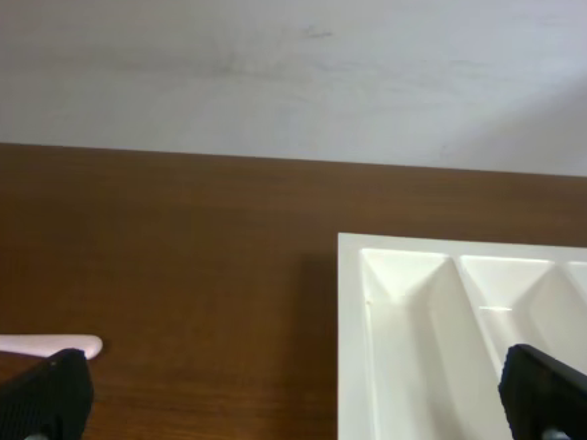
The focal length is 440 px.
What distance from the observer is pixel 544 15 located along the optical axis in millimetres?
502

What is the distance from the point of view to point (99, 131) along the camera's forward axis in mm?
624

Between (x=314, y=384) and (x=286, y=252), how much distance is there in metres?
0.16

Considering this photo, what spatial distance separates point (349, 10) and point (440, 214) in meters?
0.27

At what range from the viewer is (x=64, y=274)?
390mm

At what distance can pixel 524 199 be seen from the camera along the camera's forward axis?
1.732ft

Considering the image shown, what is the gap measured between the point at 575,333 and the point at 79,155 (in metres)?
0.62

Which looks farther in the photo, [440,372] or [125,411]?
[440,372]

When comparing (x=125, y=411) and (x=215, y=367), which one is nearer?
(x=125, y=411)

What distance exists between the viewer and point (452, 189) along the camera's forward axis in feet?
1.80

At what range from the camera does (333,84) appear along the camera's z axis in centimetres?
56.3

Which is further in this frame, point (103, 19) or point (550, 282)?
point (103, 19)

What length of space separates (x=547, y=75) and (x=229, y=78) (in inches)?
15.96

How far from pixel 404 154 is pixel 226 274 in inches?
13.01

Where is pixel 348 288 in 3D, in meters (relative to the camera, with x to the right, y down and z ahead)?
(0.038, 0.048, 0.305)

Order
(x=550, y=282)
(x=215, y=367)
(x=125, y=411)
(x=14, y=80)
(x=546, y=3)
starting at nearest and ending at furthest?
(x=125, y=411) → (x=215, y=367) → (x=550, y=282) → (x=546, y=3) → (x=14, y=80)

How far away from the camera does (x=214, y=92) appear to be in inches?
22.94

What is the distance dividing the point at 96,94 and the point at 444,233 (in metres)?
0.49

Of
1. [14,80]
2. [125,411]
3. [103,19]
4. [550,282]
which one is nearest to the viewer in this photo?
[125,411]

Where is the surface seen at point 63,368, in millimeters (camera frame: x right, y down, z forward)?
(-45, 29, 86)

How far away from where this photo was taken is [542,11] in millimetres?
501

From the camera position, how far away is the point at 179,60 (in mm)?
567

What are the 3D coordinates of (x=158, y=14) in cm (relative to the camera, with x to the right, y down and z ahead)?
(-16.9, -25.8, 54.1)
